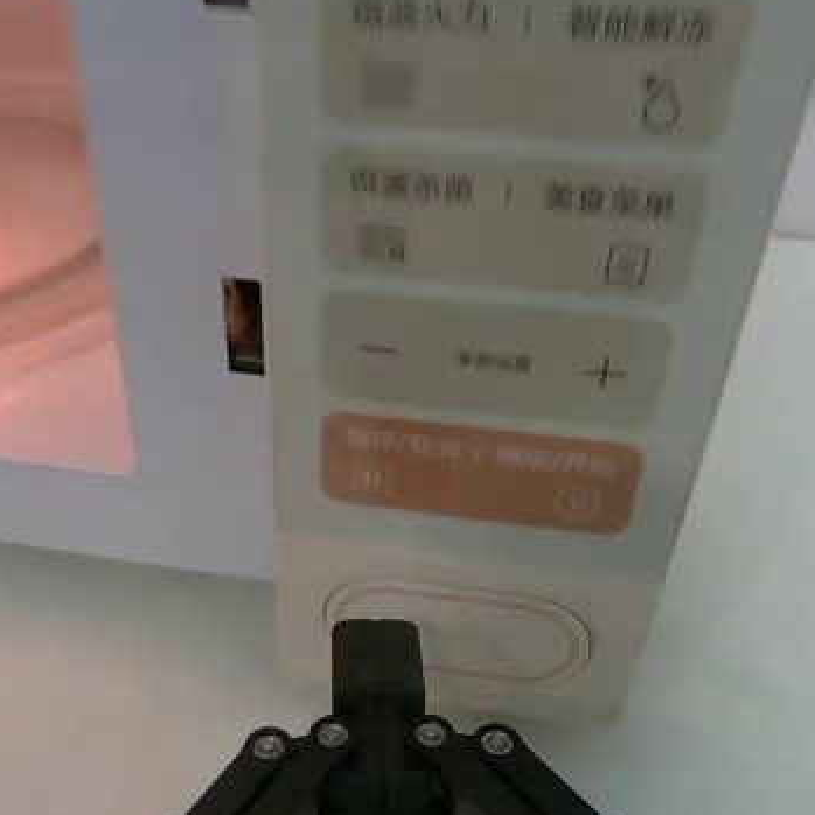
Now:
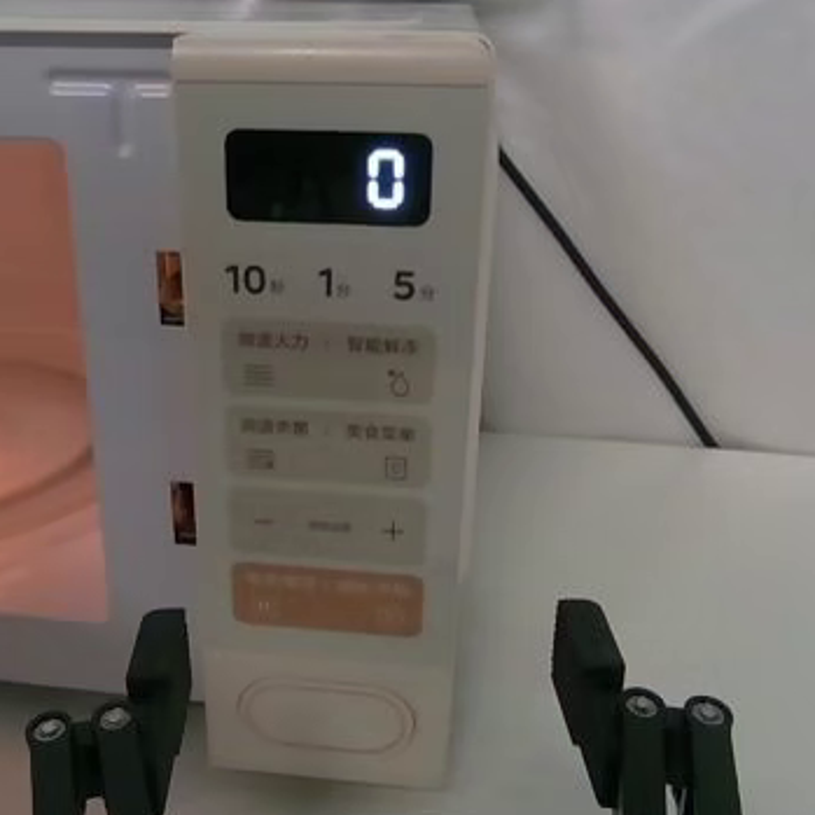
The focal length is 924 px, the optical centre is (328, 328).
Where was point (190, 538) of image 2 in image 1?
[253, 364]
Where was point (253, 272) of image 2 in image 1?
out of view
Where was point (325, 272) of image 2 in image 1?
out of view
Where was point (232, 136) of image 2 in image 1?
out of view
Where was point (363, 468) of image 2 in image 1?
[566, 264]
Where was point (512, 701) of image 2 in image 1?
[684, 584]
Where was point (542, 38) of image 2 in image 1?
out of view
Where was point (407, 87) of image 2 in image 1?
out of view
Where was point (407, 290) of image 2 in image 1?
out of view
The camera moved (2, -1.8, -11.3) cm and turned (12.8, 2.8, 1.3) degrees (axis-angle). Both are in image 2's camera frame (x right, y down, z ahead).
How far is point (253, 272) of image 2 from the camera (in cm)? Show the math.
Match in image 1: out of view, so can't triangulate
Estimated depth: about 24.0 cm
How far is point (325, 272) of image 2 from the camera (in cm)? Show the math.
Match in image 1: out of view, so can't triangulate
Estimated depth: about 23.8 cm
